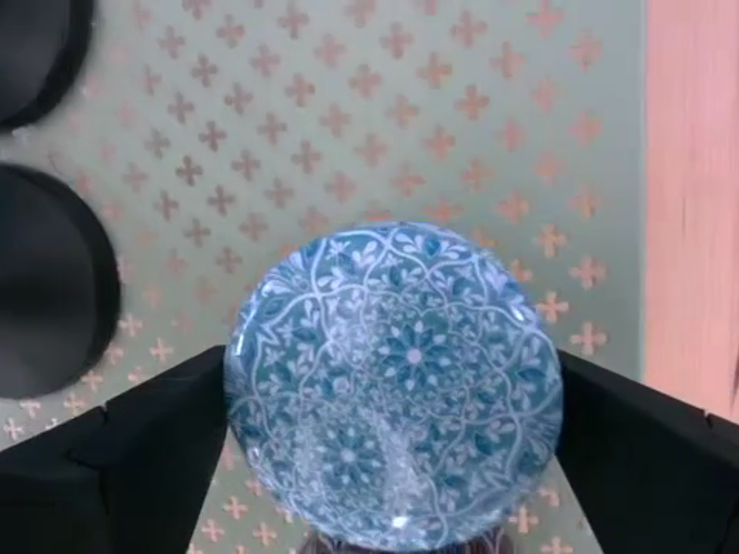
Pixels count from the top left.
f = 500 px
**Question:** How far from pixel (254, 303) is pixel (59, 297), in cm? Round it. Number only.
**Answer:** 7

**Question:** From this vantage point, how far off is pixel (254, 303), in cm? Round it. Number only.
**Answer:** 9

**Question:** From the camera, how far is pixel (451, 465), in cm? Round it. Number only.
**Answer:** 9

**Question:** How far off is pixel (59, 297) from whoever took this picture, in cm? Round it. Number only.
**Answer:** 12

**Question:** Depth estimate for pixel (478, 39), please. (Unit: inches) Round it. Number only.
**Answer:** 4

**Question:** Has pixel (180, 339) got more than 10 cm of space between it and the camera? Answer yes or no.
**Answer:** yes

